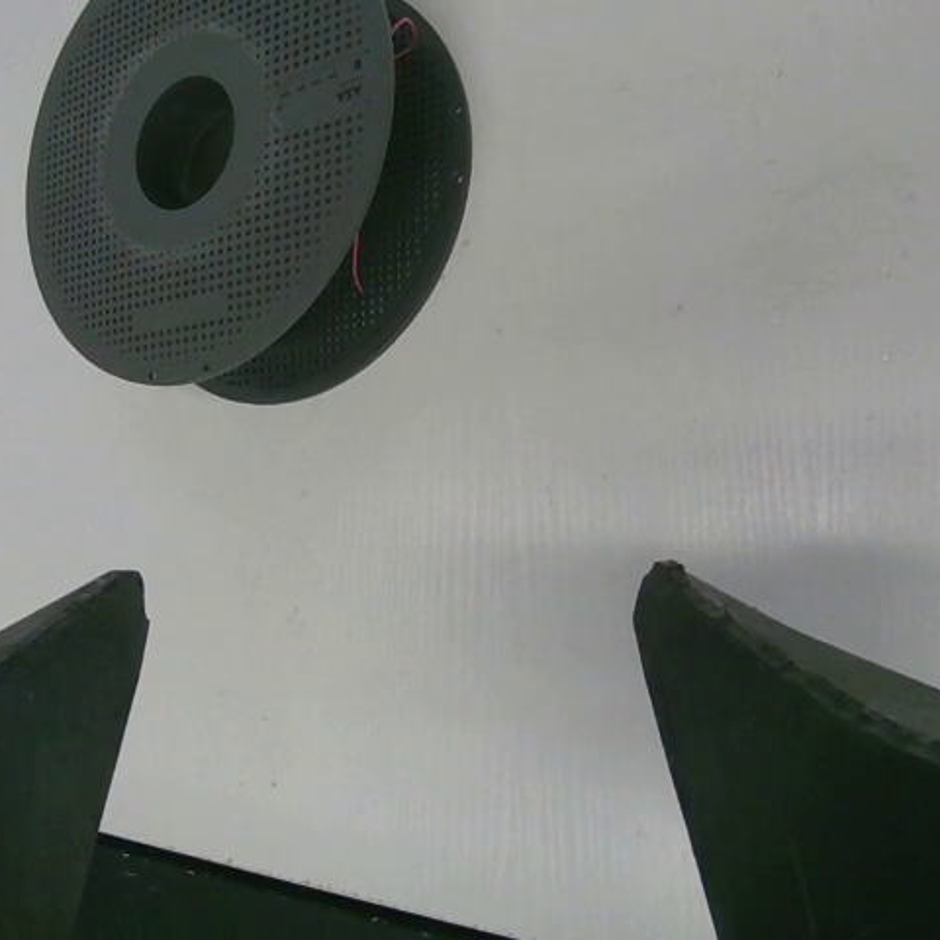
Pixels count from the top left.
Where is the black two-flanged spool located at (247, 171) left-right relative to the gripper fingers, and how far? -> 2.2 in to the left
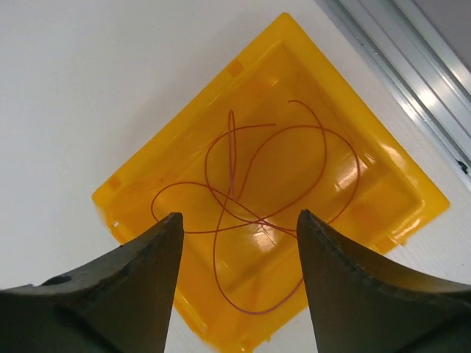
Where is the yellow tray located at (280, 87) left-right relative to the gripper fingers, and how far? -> 1.1 in to the right
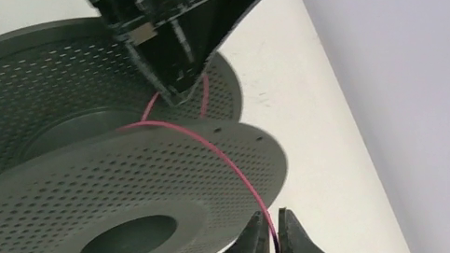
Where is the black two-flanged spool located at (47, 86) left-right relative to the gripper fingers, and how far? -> 4.3 in to the left
